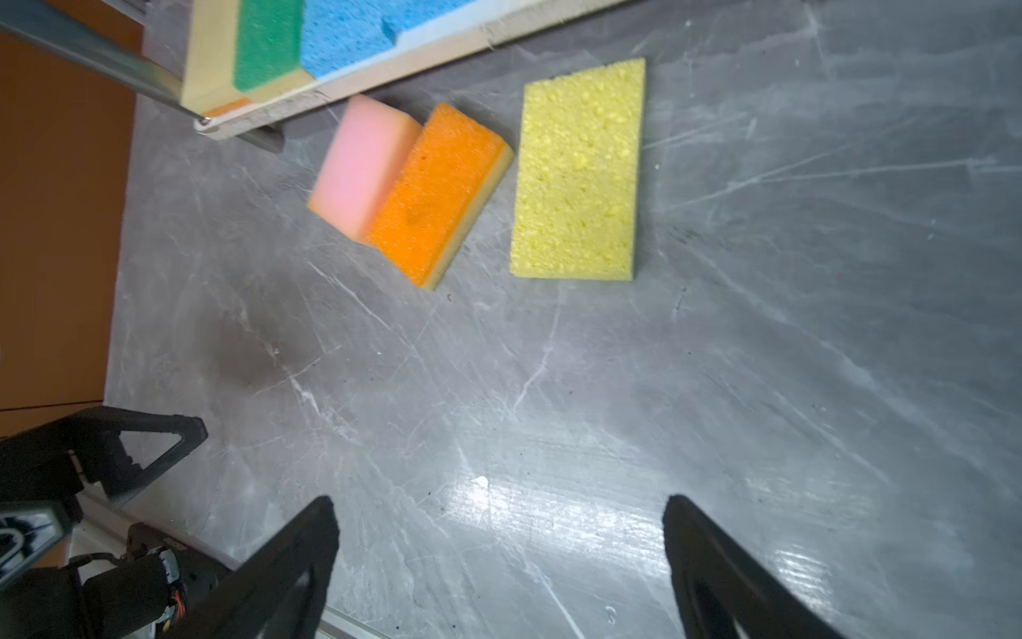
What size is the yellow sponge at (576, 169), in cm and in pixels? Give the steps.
Physical span ~ 12.2 cm
Endpoints: (570, 278), (583, 71)
Span in pixels = sqrt((583 - 570)**2 + (278 - 71)**2) = 207 px
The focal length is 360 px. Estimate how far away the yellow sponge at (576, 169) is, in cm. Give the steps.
Distance from the camera = focal length * physical span / span in pixels = 360 * 12.2 / 207 = 21.2 cm
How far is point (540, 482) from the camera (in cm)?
23.2
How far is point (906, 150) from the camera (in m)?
0.168
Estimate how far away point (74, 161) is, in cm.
53.3
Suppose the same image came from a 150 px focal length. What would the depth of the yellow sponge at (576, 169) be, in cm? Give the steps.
Distance from the camera = focal length * physical span / span in pixels = 150 * 12.2 / 207 = 8.8 cm
